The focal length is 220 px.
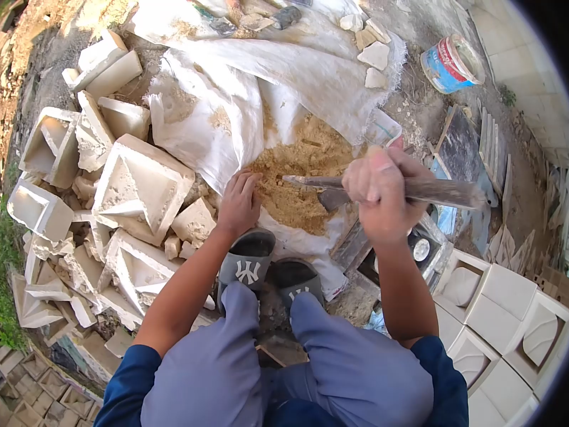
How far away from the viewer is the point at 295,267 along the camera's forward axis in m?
0.55

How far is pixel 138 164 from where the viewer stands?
36.8 centimetres

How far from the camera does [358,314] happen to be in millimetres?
643

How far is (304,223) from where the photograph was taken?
0.55 meters

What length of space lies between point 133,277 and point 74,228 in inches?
12.82

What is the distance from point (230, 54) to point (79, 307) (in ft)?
2.67

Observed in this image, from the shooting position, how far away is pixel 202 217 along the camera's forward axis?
0.49m

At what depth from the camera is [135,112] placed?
1.263 ft

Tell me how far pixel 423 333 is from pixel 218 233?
1.437 feet

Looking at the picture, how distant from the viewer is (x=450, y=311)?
0.55 metres

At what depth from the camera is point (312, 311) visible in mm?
411

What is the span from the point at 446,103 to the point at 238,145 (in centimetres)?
77.0

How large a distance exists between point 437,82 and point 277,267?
81.5cm

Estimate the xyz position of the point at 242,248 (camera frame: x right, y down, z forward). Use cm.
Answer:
(-9.7, 8.1, 49.4)

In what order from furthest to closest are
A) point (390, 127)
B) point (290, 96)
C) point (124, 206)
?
point (390, 127), point (290, 96), point (124, 206)

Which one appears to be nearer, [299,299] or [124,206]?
[124,206]

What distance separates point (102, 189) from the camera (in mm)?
346

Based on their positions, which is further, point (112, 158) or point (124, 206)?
point (124, 206)

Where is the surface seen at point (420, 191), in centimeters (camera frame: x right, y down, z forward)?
(10.0, -1.7, 13.8)

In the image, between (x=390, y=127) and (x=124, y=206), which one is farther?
(x=390, y=127)

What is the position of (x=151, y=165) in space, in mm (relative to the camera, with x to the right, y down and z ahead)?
(-271, -102, 384)

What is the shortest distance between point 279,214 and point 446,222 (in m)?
0.60

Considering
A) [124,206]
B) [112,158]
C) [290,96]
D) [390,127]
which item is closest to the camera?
[112,158]
